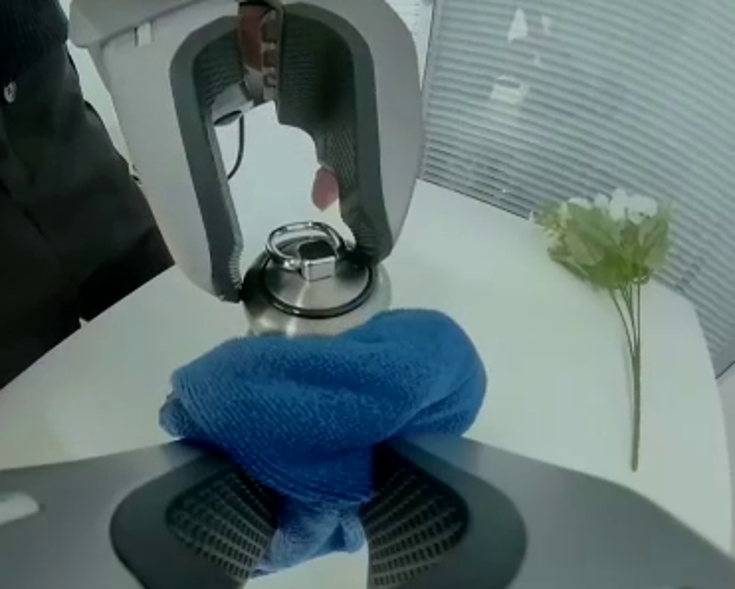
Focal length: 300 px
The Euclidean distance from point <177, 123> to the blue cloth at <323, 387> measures 9 cm.
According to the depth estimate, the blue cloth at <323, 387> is 9 cm from the camera.
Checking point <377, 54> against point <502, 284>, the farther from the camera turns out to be point <502, 284>.
